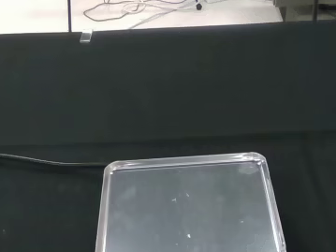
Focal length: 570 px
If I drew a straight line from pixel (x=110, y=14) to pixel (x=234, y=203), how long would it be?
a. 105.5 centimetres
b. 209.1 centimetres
b
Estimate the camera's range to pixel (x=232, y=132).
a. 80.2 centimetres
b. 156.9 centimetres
a
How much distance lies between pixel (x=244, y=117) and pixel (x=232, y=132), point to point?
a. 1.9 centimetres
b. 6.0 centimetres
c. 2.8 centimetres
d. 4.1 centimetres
d
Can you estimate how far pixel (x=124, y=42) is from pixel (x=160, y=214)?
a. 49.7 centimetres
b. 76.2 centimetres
a
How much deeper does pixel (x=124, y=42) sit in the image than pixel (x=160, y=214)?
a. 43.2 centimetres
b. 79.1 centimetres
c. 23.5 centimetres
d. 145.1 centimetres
a
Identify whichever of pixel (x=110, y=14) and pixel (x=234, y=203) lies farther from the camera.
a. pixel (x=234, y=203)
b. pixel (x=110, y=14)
b
